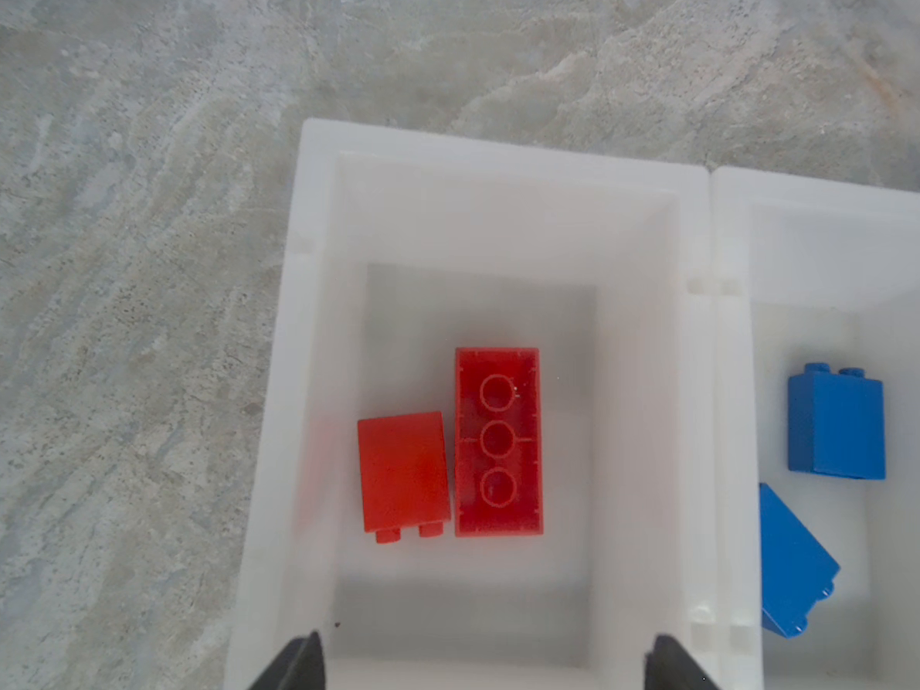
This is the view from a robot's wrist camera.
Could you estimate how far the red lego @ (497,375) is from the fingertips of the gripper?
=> approximately 0.111 metres
